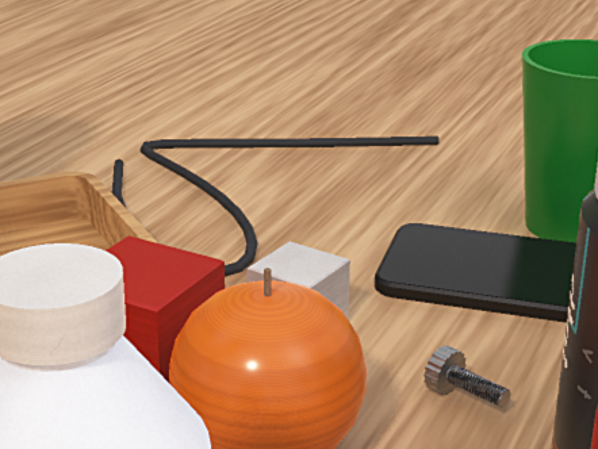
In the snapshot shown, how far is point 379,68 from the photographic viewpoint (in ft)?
2.863

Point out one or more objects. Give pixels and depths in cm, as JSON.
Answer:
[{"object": "cup", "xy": [577, 121], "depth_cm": 56.4}, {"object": "bolt", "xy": [453, 376], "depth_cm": 46.5}]

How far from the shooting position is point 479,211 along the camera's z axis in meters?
0.637

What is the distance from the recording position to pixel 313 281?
1.610 ft

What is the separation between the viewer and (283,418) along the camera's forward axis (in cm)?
38.9

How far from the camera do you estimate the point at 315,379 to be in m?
0.392
